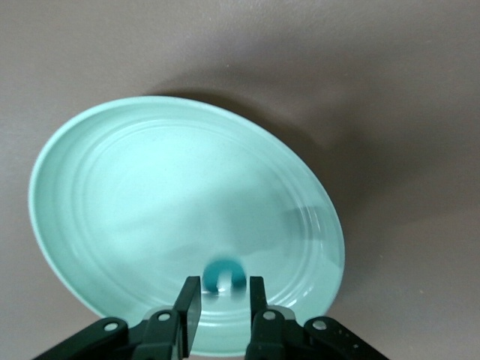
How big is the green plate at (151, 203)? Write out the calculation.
Real size ≈ 19.1 cm
Opposite edges: (36, 161), (340, 285)
Size in pixels = √((340 − 36)² + (285 − 161)²) = 328 px
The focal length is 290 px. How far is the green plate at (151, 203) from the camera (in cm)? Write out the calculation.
Depth = focal length × real size ÷ size in pixels = 290 × 19.1 ÷ 328 = 16.9 cm
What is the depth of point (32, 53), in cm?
15.9
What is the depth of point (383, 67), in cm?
13.8
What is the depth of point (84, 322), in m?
0.268
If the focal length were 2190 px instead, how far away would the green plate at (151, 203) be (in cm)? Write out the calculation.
Depth = focal length × real size ÷ size in pixels = 2190 × 19.1 ÷ 328 = 127.5 cm
